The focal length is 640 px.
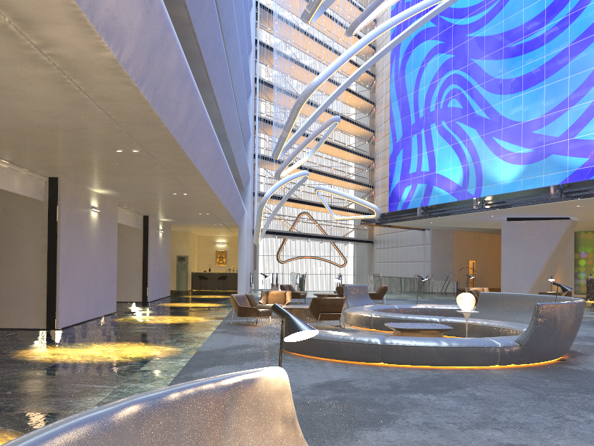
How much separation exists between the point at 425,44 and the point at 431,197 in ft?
29.1

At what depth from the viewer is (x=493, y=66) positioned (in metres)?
31.3

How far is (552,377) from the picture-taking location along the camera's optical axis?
876 centimetres

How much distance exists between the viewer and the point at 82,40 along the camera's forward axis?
565 centimetres

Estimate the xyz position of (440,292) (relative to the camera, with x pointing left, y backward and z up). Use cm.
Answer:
(-940, -4178, -455)

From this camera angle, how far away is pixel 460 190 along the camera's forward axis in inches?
1314

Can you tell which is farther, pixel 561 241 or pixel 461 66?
pixel 461 66

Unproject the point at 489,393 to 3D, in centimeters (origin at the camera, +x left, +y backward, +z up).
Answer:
(-230, -756, -204)

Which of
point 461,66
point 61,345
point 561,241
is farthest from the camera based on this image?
point 461,66

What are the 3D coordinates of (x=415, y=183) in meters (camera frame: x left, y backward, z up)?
(-6.93, -37.70, 2.31)

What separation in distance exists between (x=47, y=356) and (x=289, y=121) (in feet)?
51.7

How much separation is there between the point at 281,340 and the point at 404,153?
121ft

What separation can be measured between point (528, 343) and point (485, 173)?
75.4 ft

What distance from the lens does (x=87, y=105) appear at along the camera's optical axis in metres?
7.92

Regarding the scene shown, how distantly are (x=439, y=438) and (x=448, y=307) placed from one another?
13133 mm

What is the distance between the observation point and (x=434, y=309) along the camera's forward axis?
18.3 meters

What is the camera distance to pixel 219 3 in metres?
17.7

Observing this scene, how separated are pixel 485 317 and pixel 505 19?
21244 mm

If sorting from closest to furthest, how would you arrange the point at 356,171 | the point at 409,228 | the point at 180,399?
the point at 180,399, the point at 409,228, the point at 356,171

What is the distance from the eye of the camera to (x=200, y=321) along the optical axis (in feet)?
54.8

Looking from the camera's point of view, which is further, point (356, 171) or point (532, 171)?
point (356, 171)

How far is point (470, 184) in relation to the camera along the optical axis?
32.6 metres

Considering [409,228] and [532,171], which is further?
[409,228]
